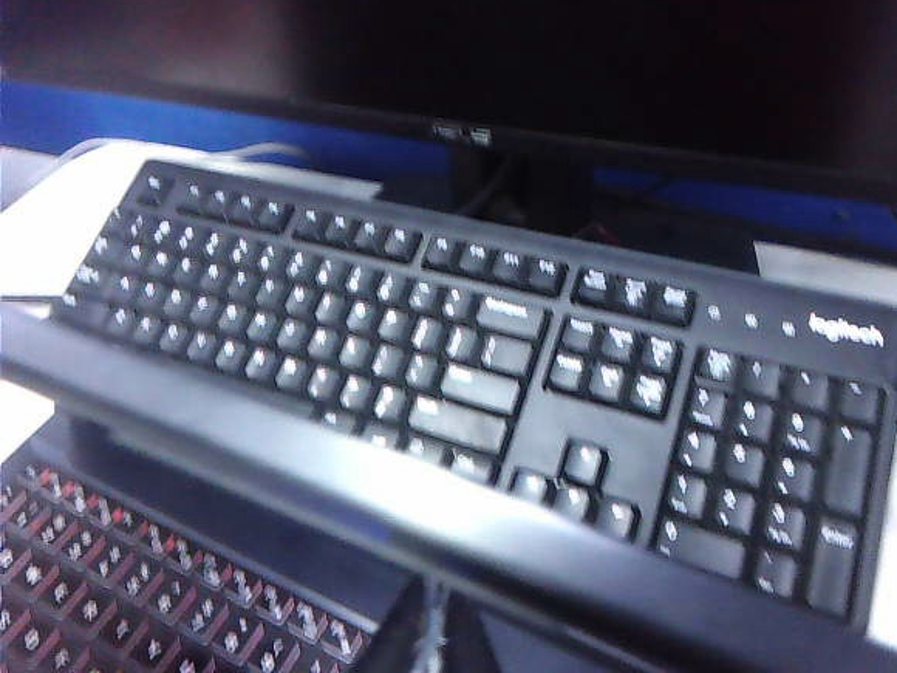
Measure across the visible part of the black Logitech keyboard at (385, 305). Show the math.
True span ~ 43.3 cm
Edge pixels: (112, 215), (889, 472)
Span in pixels = sqrt((889 - 112)**2 + (472 - 215)**2) = 818 px
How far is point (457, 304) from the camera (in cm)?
34.3
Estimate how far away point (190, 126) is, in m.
0.548
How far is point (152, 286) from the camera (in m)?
0.393
